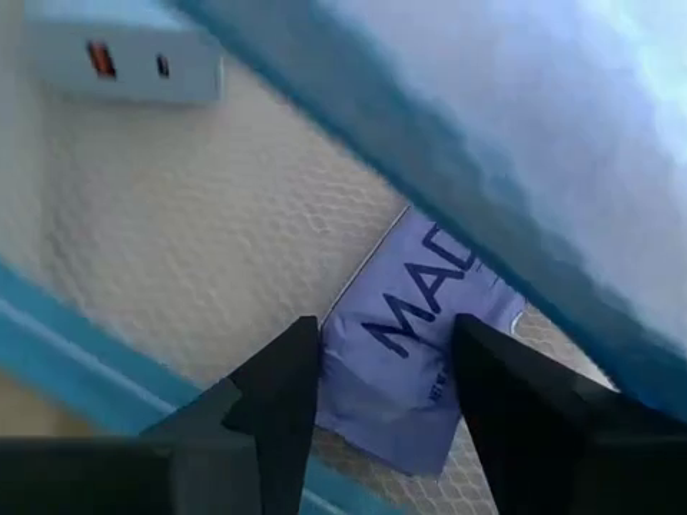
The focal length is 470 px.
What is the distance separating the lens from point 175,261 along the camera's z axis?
106 millimetres

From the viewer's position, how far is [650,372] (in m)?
0.062

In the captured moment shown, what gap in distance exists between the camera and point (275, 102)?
0.123m

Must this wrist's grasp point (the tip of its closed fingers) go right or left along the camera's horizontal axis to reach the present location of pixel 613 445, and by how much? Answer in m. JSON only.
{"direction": "right", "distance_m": 0.021}

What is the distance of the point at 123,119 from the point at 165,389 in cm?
6.5

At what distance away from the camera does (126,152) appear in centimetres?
11.0

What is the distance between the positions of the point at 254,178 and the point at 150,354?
4.8 cm

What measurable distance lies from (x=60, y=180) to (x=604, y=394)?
0.116 meters

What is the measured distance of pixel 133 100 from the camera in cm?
11.5

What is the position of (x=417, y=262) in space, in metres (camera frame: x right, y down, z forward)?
(0.017, 0.001, 0.107)

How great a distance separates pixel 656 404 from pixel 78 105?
13.1 centimetres

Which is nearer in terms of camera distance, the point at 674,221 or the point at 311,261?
the point at 674,221

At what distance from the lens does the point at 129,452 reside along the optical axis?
34 millimetres

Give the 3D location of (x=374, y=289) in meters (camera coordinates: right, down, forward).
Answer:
(0.007, 0.007, 0.104)

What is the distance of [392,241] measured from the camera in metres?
0.108

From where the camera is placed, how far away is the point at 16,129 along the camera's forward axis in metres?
0.107

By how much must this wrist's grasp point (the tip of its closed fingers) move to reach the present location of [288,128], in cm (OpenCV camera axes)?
(-2.5, -5.3, 1.2)

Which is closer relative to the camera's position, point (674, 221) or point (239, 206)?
point (674, 221)

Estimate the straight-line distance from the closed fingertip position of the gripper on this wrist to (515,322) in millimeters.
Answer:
33

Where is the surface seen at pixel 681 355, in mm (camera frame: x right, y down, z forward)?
(44, 13, 60)

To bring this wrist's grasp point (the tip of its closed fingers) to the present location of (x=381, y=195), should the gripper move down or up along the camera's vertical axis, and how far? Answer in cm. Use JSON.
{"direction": "up", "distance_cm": 3.5}

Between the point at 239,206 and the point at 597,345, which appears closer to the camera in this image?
the point at 597,345

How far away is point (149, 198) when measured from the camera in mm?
108

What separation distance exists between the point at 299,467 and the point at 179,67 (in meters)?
0.094

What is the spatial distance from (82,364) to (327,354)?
52 millimetres
